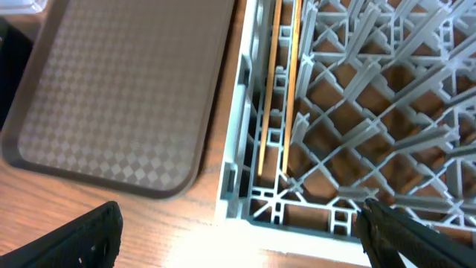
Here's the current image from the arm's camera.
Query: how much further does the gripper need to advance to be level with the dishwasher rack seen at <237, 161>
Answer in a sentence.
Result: Ignoring sideways offset, the dishwasher rack seen at <237, 161> is ahead of the fingertips along the approach axis by 105 millimeters.
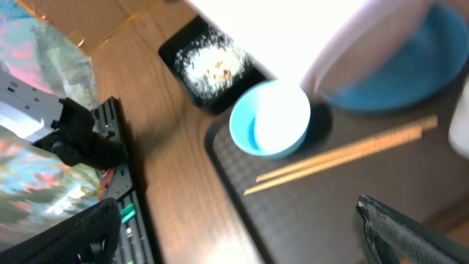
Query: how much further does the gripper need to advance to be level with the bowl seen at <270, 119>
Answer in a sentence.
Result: Ignoring sideways offset, the bowl seen at <270, 119> is ahead of the fingertips along the approach axis by 289 millimeters.
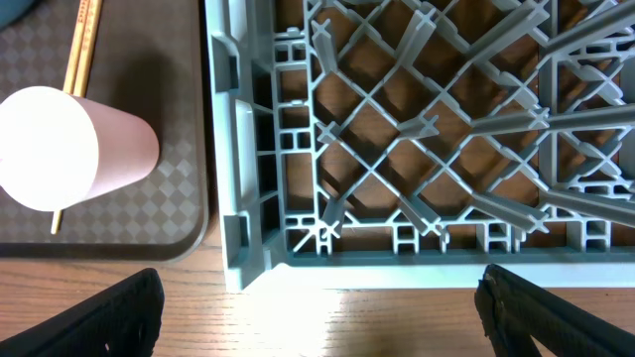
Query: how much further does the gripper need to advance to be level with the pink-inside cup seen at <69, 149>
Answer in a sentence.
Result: Ignoring sideways offset, the pink-inside cup seen at <69, 149> is ahead of the fingertips along the approach axis by 111 millimeters.
